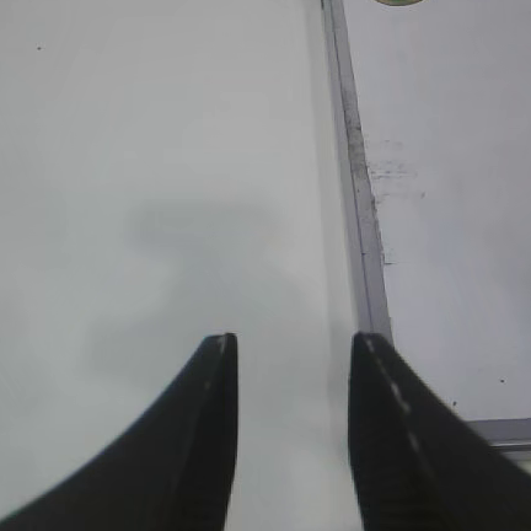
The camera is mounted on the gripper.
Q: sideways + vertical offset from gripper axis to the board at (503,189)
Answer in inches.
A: 5.5 inches to the right; 1.9 inches down
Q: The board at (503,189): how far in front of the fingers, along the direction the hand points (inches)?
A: ~10.9 inches
